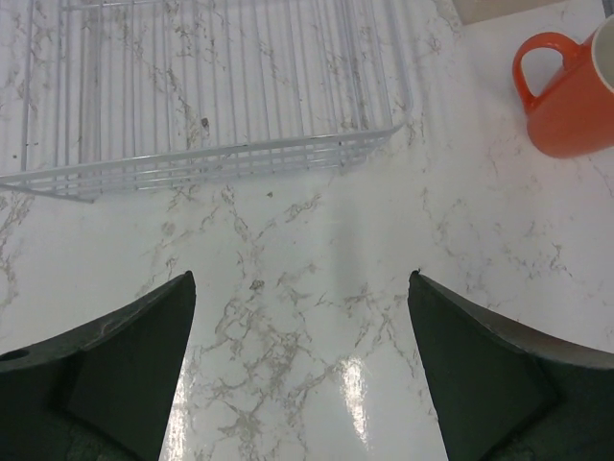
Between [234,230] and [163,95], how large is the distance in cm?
15.6

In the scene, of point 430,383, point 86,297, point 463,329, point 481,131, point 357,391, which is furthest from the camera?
point 481,131

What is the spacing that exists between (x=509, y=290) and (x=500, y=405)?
277 millimetres

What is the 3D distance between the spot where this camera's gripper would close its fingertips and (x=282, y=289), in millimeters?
180

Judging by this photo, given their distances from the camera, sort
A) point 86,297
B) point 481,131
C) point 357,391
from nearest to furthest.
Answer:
1. point 357,391
2. point 86,297
3. point 481,131

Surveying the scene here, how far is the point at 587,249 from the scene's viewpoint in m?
0.33

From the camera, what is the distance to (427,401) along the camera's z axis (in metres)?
0.30

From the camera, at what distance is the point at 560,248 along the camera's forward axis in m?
0.33

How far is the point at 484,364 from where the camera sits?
0.09 m

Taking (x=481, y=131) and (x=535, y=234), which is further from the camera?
(x=481, y=131)

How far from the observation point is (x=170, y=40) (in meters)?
0.38

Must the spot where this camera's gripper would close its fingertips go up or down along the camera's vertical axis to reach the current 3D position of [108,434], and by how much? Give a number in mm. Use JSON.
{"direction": "down", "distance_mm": 25}

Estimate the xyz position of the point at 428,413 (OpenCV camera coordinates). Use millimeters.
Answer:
(100, 148, 303)

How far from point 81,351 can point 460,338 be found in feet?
0.30

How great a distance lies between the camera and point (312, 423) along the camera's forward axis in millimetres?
303

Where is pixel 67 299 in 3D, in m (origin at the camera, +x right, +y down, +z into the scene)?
(-0.209, 0.060, 0.327)

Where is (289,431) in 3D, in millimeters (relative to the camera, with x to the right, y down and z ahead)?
(-13, 162, 302)

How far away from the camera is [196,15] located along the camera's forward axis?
1.268ft

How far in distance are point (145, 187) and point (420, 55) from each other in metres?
0.30

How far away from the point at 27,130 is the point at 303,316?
1.058 feet

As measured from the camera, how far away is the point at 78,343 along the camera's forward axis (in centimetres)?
8.2

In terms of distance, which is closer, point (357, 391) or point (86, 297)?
point (357, 391)

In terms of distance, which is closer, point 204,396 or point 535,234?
point 204,396

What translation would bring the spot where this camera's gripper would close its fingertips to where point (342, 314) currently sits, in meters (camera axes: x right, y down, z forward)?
(0.033, 0.050, 0.171)

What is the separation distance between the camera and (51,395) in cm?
6.6

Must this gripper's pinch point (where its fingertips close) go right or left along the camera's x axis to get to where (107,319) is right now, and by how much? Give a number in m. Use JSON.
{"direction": "left", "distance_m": 0.051}

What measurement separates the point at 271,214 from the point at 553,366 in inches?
11.37
